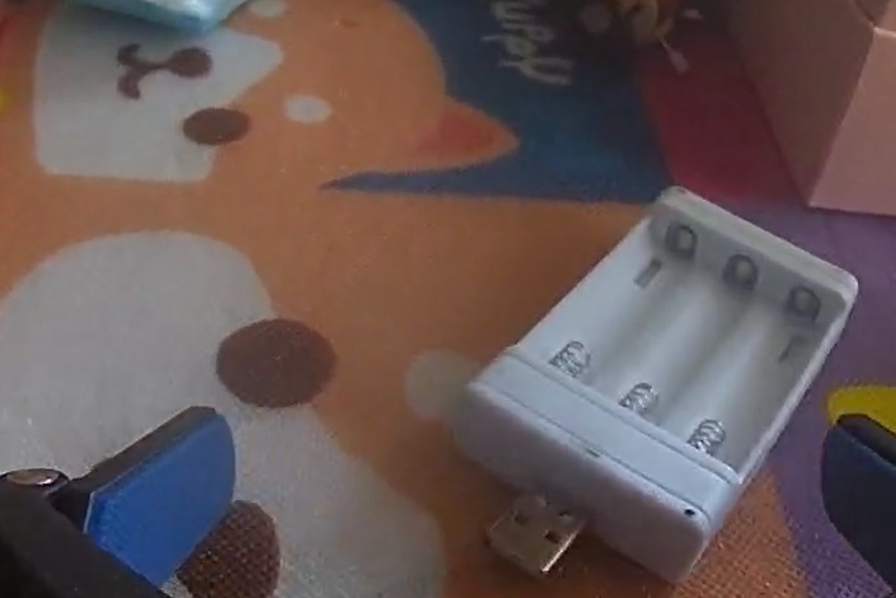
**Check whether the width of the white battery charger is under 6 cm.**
Yes

